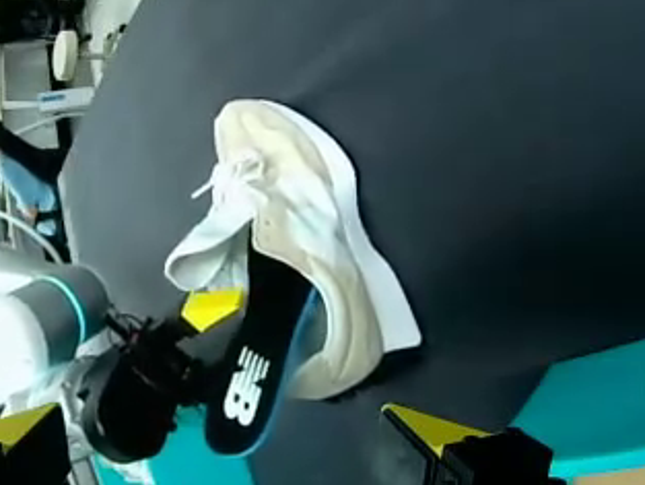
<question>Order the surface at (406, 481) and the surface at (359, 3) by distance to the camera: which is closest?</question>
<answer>surface at (406, 481)</answer>
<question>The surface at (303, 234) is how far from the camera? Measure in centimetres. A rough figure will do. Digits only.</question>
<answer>32</answer>
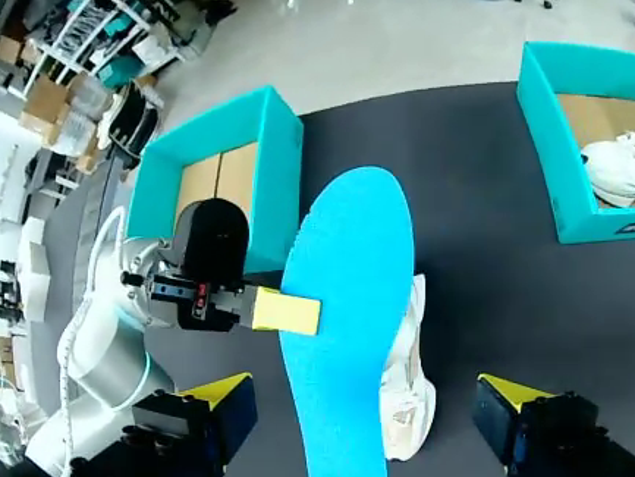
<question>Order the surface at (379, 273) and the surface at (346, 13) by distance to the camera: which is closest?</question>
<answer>surface at (379, 273)</answer>
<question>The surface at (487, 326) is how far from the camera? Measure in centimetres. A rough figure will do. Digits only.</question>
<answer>38</answer>
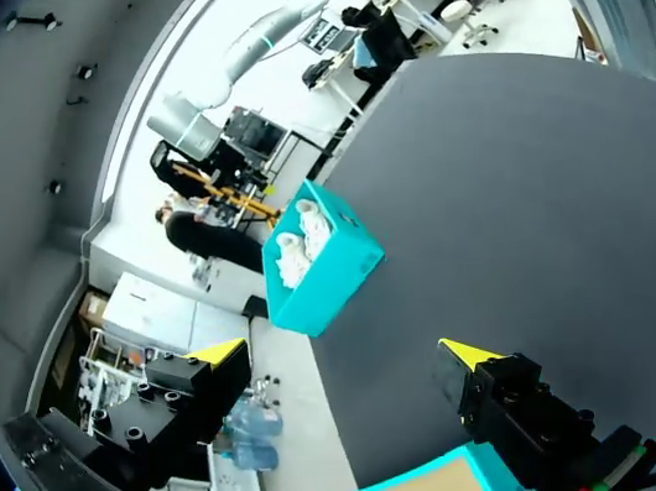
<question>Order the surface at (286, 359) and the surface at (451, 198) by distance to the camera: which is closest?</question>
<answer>surface at (451, 198)</answer>
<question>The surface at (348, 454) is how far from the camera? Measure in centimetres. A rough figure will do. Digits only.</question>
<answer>41</answer>
